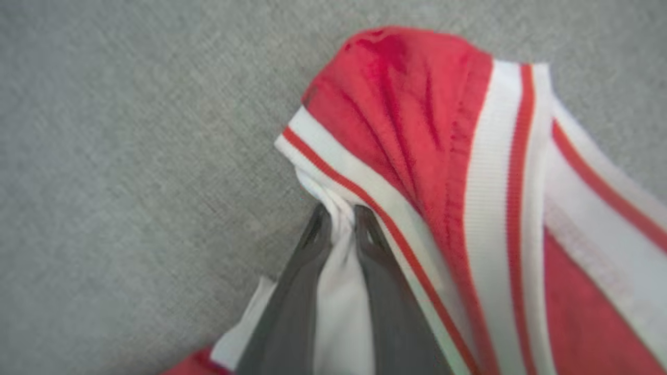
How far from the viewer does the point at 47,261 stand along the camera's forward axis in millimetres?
96

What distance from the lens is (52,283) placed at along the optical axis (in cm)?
9.6

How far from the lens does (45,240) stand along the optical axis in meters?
0.10
